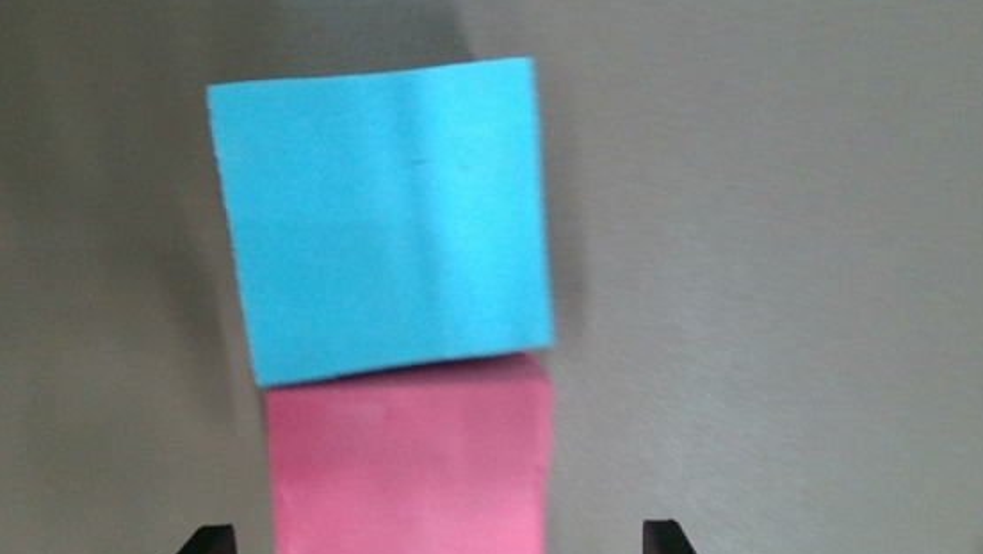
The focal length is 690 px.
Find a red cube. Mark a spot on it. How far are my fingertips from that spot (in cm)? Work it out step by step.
Where the fingertips would meet: pixel (441, 533), depth ≈ 16.4 cm
Red cube: pixel (408, 513), depth ≈ 14.7 cm
Forward = object depth - fingertip depth = 14.7 - 16.4 = -1.7 cm
Right of the fingertips ≈ -0.6 cm
Down from the fingertips ≈ -1.0 cm
Straight-line distance = √(forward² + right² + down²) = √((-1.7)² + (-0.6)² + (-1.0)²) = 2.1 cm
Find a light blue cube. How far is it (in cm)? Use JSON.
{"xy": [385, 218], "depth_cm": 13.4}
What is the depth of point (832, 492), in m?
0.21
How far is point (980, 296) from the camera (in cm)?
20.1
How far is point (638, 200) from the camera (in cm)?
19.6
